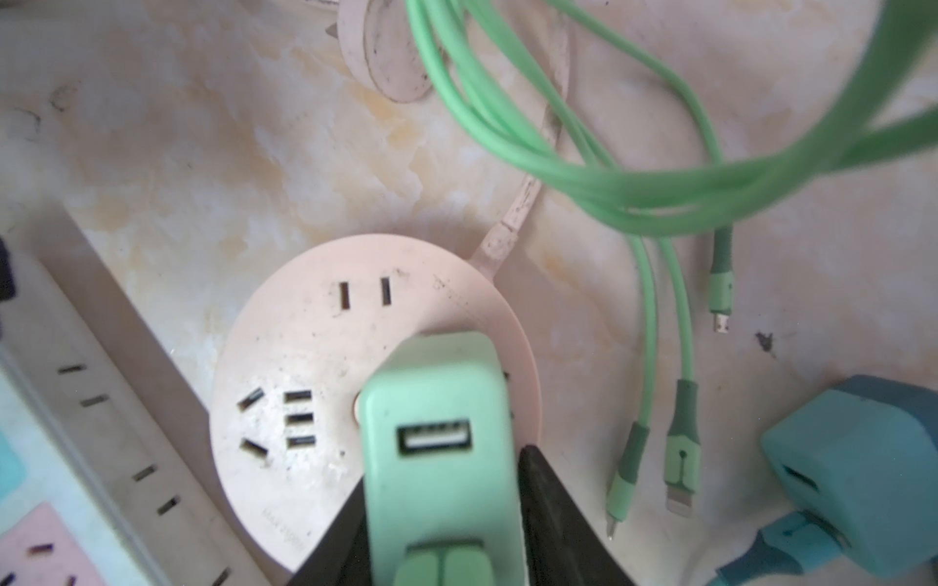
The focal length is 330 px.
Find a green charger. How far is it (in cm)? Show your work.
Pixel: (435, 409)
Edge pixels: (364, 470), (514, 456)
Size in pixels = √((514 - 364)² + (470 - 456)²) = 151 px
Actual size ≈ 2.5 cm
Depth = focal length × actual size / size in pixels = 330 × 2.5 / 151 = 5.5 cm
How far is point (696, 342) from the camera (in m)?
0.128
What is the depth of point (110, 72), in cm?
13.4
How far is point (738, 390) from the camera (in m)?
0.127
